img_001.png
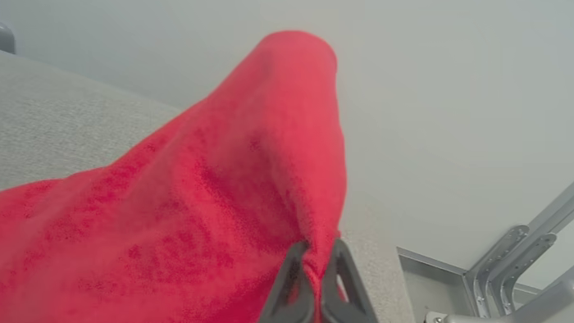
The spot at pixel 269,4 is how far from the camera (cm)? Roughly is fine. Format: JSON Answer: {"result_cm": 60}
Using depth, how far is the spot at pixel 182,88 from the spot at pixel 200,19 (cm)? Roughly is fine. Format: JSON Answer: {"result_cm": 12}
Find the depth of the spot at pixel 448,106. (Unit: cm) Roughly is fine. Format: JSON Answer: {"result_cm": 65}
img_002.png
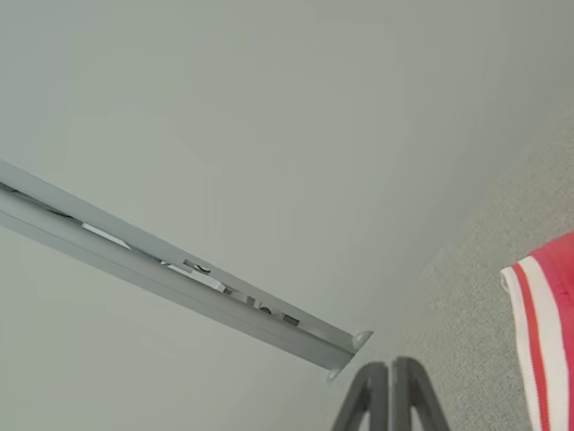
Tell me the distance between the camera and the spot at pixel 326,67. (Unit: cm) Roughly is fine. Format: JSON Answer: {"result_cm": 63}
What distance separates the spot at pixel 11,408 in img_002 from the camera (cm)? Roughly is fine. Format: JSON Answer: {"result_cm": 84}
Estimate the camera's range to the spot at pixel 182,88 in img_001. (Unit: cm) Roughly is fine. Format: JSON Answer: {"result_cm": 68}
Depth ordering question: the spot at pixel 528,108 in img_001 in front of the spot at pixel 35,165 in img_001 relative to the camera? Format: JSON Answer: {"result": false}
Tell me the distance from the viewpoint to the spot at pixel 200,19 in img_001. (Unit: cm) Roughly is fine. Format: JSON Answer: {"result_cm": 61}
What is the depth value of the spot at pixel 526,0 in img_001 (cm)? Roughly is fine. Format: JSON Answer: {"result_cm": 56}
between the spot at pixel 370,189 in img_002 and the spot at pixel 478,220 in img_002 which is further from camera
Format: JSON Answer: {"result": "spot at pixel 370,189 in img_002"}
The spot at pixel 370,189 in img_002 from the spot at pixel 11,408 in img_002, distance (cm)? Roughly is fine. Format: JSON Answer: {"result_cm": 63}
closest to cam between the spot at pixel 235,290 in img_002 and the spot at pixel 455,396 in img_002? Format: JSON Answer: {"result": "spot at pixel 455,396 in img_002"}
